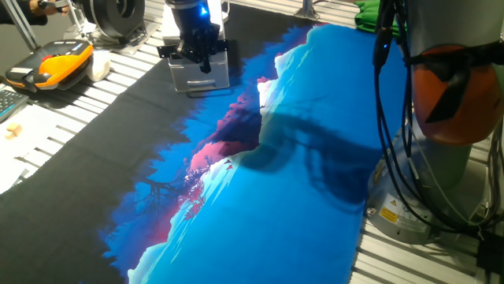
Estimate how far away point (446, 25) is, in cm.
45.7
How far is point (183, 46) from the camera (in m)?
0.743
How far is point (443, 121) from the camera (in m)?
0.496
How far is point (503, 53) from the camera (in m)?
0.447
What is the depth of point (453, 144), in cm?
50.6
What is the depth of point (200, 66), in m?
0.811
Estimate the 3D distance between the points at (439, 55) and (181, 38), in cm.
48.3
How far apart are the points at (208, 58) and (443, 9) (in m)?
0.493
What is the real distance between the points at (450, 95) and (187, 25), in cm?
48.5
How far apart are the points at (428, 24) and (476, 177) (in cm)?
33.4
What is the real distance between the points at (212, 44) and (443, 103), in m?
0.498
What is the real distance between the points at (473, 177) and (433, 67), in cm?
27.9
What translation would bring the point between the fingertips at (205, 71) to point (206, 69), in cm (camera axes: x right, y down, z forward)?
0.4, 0.0, -1.6
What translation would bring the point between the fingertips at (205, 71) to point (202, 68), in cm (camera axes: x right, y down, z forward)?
-0.4, -0.3, -2.3
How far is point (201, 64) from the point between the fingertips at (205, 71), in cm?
3.5
